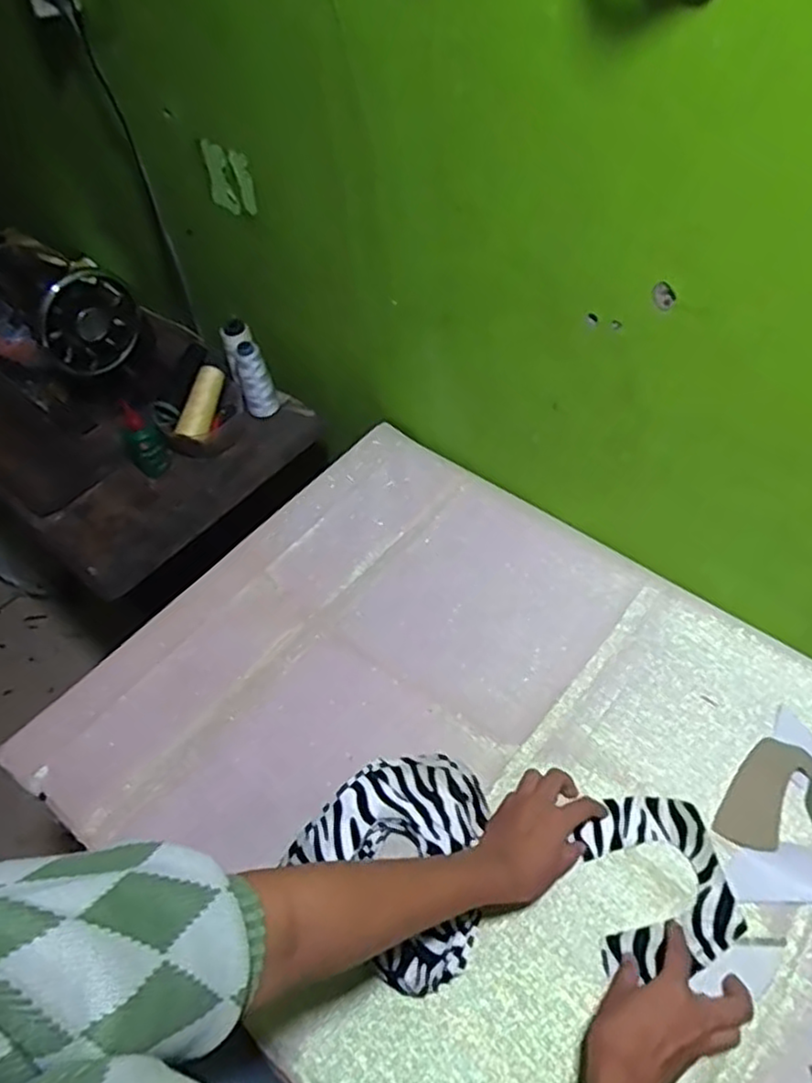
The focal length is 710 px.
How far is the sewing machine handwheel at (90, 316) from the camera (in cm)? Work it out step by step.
Opposite edges: (90, 267), (90, 378)
True span ≈ 14.5 cm
Apparent span = 378 − 267 = 111 px
Depth = focal length × true span / apparent span = 710 × 14.5 / 111 = 92.7 cm
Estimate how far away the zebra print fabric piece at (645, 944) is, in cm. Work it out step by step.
Opposite edges: (654, 796), (693, 975)
True span ≈ 16.1 cm
Apparent span = √((693 − 654)² + (975 − 796)²) = 183 px
Depth = focal length × true span / apparent span = 710 × 16.1 / 183 = 62.5 cm
